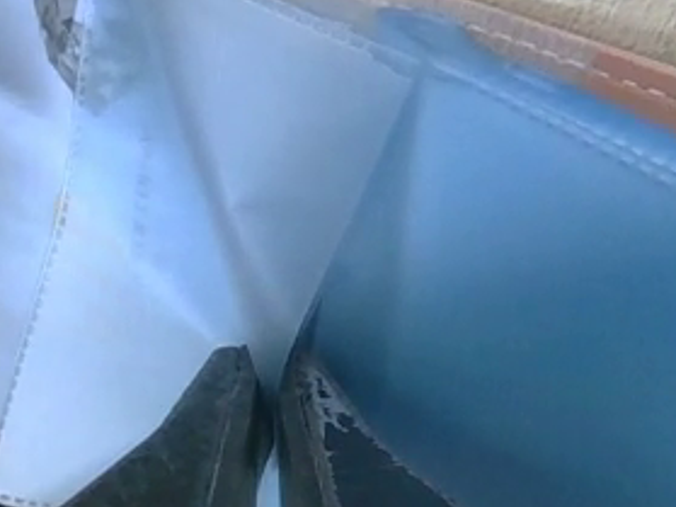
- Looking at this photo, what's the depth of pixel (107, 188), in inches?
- About 5.9 in.
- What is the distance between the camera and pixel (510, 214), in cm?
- About 12.4 cm.
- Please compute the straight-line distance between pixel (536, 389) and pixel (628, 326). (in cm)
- About 1.4 cm.
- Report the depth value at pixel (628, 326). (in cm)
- About 12.3 cm.
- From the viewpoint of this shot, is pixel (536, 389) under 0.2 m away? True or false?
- True.
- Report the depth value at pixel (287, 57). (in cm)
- About 12.8 cm.
